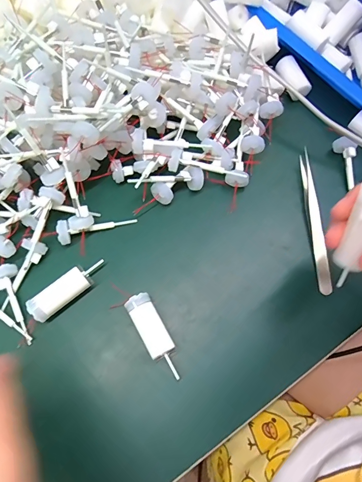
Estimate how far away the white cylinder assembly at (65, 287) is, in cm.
28.9
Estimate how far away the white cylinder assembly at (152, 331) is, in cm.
27.9
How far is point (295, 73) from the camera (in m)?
0.338
